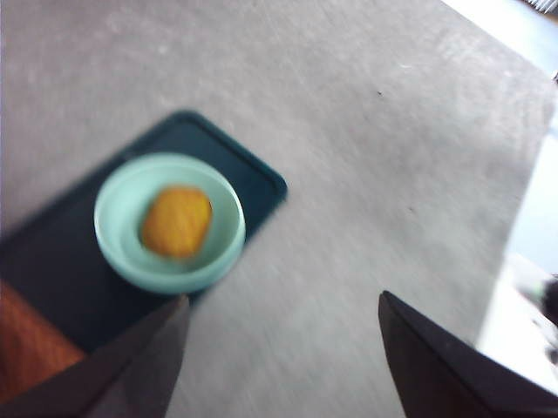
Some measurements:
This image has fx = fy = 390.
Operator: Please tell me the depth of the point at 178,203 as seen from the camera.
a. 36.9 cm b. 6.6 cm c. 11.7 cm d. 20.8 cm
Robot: a. 36.9 cm
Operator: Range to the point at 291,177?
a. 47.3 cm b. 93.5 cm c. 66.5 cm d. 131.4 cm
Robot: a. 47.3 cm
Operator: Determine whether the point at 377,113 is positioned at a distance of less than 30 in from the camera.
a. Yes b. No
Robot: a. Yes
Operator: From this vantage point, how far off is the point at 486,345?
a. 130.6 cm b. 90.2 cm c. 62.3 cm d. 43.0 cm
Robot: d. 43.0 cm
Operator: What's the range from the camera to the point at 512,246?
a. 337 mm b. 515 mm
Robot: b. 515 mm
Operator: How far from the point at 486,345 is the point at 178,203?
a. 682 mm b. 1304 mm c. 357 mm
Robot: c. 357 mm
